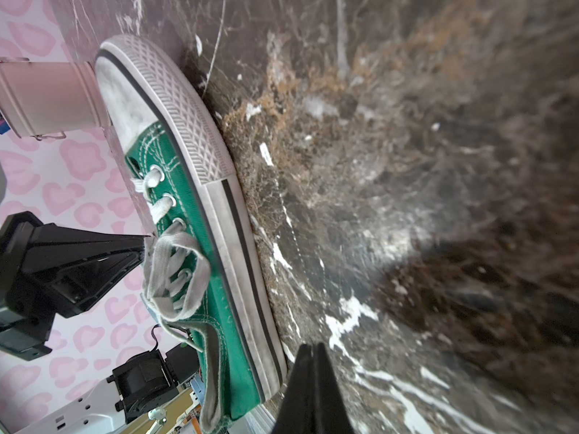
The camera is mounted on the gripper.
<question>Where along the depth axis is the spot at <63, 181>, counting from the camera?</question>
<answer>62.8 cm</answer>
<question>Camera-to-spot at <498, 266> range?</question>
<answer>5.7 cm</answer>
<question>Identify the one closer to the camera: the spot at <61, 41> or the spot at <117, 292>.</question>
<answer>The spot at <61, 41></answer>
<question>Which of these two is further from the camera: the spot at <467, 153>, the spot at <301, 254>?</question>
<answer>The spot at <301, 254></answer>
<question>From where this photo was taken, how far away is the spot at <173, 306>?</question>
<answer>16.7 cm</answer>
